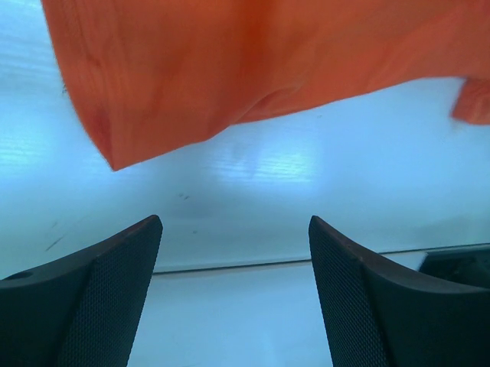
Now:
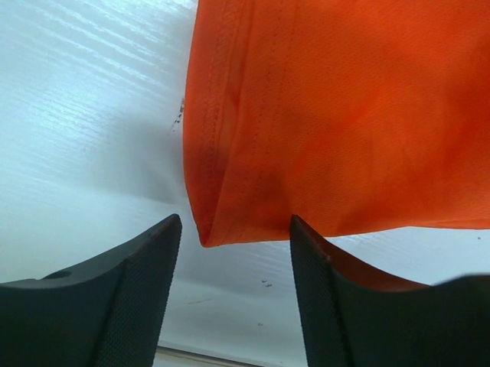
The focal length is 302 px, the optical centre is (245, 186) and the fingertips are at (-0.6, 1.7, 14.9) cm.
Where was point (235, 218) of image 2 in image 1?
[126, 148]
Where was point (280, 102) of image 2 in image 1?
[128, 56]
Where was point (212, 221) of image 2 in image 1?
[112, 154]
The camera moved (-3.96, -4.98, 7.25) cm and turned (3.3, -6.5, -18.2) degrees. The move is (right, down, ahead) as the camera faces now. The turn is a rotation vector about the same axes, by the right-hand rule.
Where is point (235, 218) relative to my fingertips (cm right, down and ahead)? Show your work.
Same point in image 1: (126, 148)
Lens distortion: small
Corrected for the turn = (126, 148) rotated by (-3.3, 6.5, 18.2) degrees = (178, 138)
Parallax in y = 138 - 218 = -80 px
Pixels from centre = 138 - 186 = -48 px
Depth = (focal length * move down - pixels from centre * move ahead) / parallax = (302 * (-4.98) - (-48) * 7.25) / (-80) = (-1503.96 - (-348)) / (-80) = -1155.96 / (-80) = 14.4 cm
Right of the camera = (x - centre x) * depth / focal length = (235 - 245) * 14.4 / 302 = -0.5 cm
Down from the camera = (y - centre y) * depth / focal length = (218 - 186) * 14.4 / 302 = 1.5 cm
From the fingertips = (right, down, depth) - fingertips = (-0.5, 1.5, 14.4) - (-0.6, 1.7, 14.9) = (0.1, -0.2, -0.5) cm
Would the fingertips close on that exact spot? yes
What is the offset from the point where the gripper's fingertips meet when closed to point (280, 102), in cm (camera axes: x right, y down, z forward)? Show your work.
Same point in image 1: (128, 56)
Lens distortion: small
Corrected for the turn = (128, 56) rotated by (-3.3, 6.5, 18.2) degrees = (208, 56)
Parallax in x = 208 - 280 = -72 px
Pixels from centre = 208 - 245 = -37 px
Depth = (focal length * move right - pixels from centre * move ahead) / parallax = (302 * (-3.96) - (-37) * 7.25) / (-72) = (-1195.92 - (-268.25)) / (-72) = -927.67 / (-72) = 12.9 cm
Right of the camera = (x - centre x) * depth / focal length = (280 - 245) * 12.9 / 302 = 1.5 cm
Down from the camera = (y - centre y) * depth / focal length = (102 - 186) * 12.9 / 302 = -3.6 cm
From the fingertips = (right, down, depth) - fingertips = (1.5, -3.6, 12.9) - (-0.6, 1.7, 14.9) = (2.1, -5.3, -2.0) cm
Would the fingertips close on that exact spot? no
